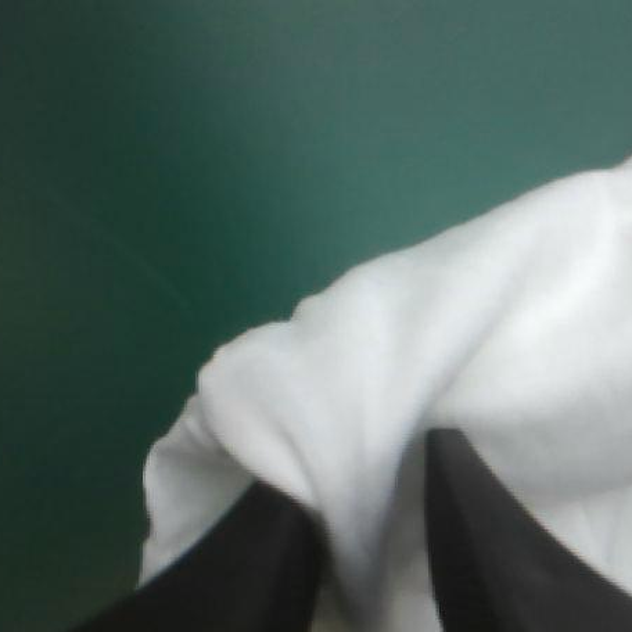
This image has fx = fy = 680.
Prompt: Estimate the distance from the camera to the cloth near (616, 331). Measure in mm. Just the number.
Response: 150

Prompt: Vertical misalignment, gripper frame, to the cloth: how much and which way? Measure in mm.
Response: 12 up

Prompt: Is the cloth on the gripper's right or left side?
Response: right

